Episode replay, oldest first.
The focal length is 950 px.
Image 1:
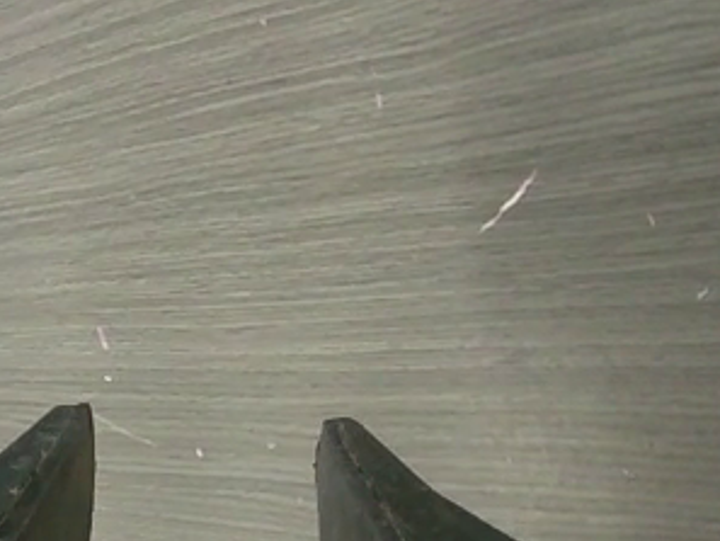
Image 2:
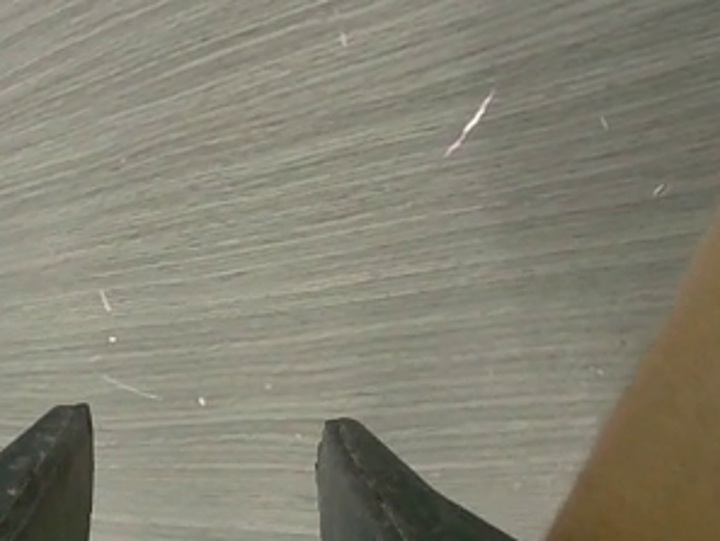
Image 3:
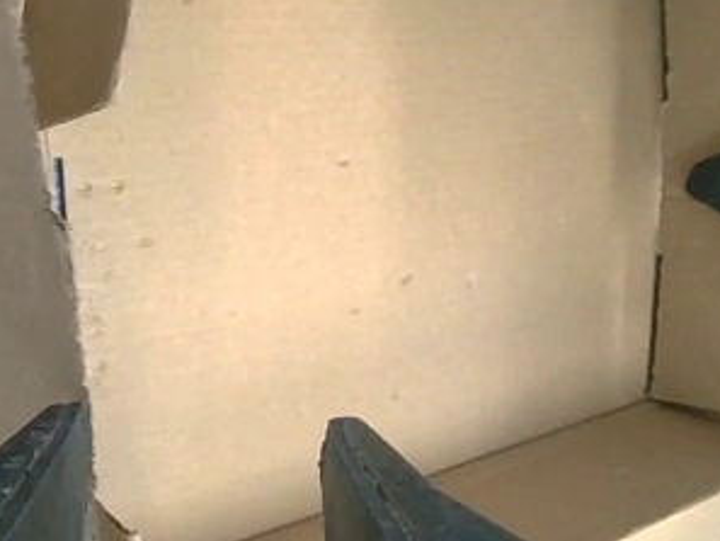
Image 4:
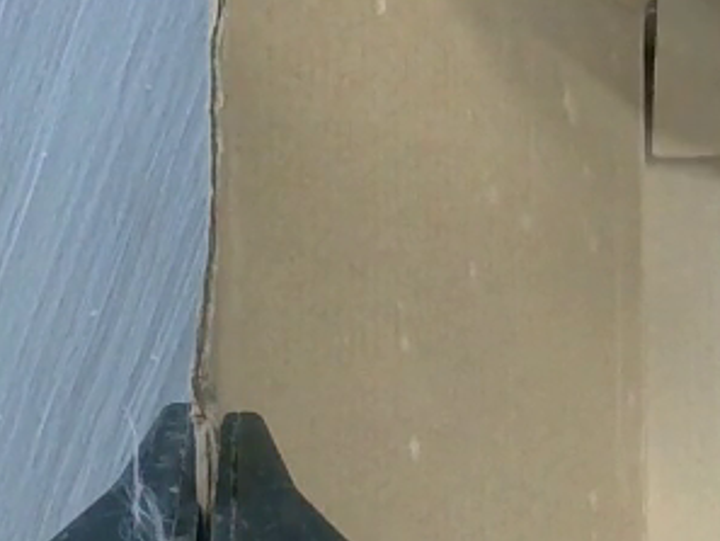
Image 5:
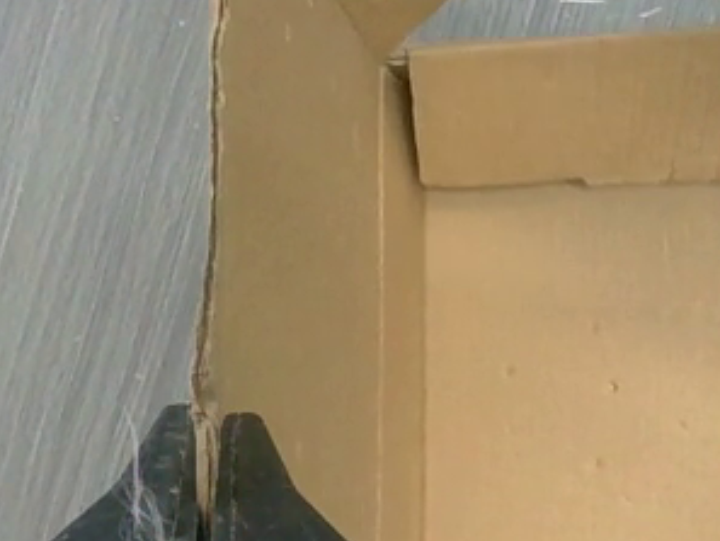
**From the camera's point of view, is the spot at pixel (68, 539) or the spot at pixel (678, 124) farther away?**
The spot at pixel (678, 124)

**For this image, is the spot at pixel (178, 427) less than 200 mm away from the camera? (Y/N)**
Y

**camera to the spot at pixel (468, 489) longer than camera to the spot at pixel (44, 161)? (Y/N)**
N

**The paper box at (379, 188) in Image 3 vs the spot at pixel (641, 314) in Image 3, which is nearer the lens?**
The paper box at (379, 188) in Image 3

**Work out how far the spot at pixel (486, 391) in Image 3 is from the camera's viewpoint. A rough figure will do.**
~346 mm

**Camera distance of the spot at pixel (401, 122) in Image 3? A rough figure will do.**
~302 mm

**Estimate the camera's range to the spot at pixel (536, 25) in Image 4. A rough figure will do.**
~263 mm

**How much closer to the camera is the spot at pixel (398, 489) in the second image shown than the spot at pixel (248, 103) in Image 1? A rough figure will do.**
239 mm

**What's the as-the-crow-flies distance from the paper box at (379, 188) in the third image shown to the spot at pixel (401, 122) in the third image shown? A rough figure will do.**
~21 mm

